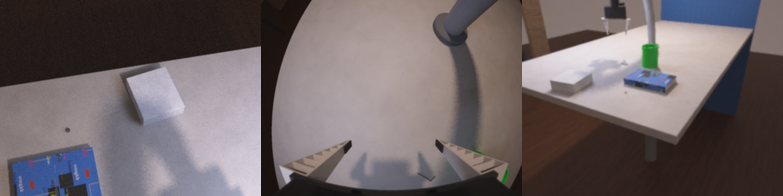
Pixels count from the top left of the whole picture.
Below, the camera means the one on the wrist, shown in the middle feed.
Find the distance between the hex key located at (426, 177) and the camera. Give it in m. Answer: 0.240
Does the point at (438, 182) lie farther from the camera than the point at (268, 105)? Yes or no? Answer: No.
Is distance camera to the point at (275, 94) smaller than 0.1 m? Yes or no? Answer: No.
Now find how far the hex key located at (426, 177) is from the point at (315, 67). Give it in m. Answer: 0.369
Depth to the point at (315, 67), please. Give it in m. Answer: 0.247
